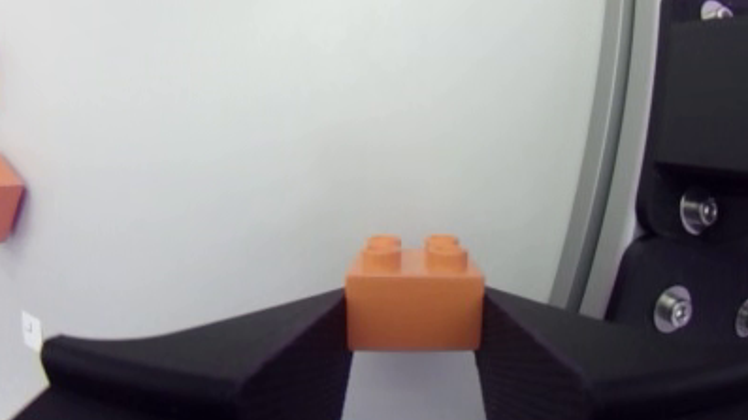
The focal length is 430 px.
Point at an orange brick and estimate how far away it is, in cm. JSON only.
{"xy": [413, 289], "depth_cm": 9.1}
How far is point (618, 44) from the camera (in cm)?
13.2
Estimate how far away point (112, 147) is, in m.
0.134
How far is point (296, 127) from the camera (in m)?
0.140
